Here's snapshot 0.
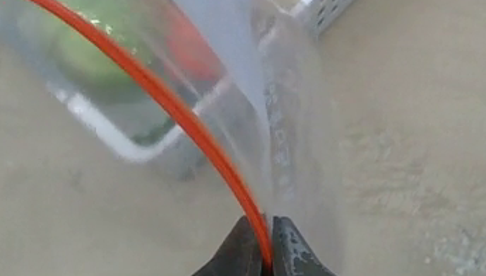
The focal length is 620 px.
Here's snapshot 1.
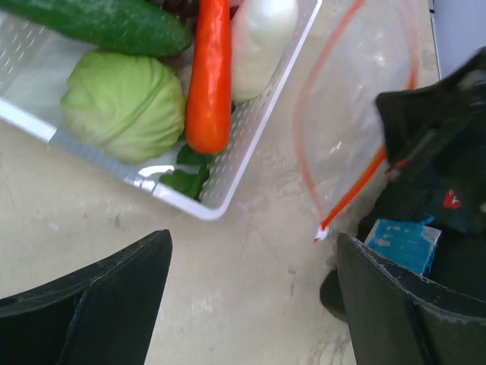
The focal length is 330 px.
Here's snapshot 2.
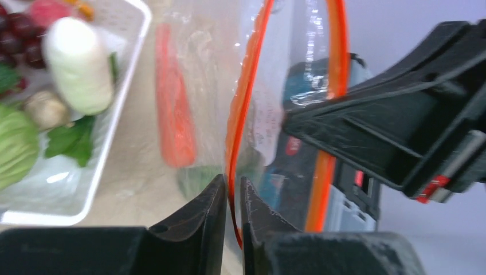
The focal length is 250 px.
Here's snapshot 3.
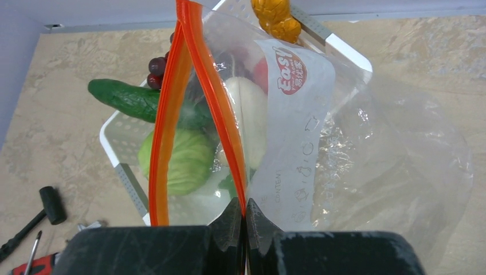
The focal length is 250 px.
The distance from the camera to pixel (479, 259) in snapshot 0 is 15in.
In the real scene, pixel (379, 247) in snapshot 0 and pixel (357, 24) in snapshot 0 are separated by 6in, point to point.
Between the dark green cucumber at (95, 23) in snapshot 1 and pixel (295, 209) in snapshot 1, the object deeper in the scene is pixel (295, 209) in snapshot 1.
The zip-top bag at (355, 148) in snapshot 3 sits 12in from the camera.
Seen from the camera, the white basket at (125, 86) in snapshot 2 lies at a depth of 12in.
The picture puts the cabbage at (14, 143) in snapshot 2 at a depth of 9in.
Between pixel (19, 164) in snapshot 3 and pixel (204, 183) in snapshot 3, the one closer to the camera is pixel (204, 183) in snapshot 3.
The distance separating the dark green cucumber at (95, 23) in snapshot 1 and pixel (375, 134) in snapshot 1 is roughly 17in.
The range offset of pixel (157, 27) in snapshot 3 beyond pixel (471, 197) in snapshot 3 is 8in.
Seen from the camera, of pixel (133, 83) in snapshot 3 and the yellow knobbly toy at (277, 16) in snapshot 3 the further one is pixel (133, 83) in snapshot 3.
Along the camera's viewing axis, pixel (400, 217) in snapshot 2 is 26in out.
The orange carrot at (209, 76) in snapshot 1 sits 11in from the camera.
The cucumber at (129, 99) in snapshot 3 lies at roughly 11in from the camera.
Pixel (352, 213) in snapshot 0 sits 16in from the camera.
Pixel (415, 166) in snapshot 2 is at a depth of 6in.
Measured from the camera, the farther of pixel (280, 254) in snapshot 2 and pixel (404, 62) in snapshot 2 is pixel (404, 62) in snapshot 2.
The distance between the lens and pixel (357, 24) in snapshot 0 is 18in.
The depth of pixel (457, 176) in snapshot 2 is 5in.
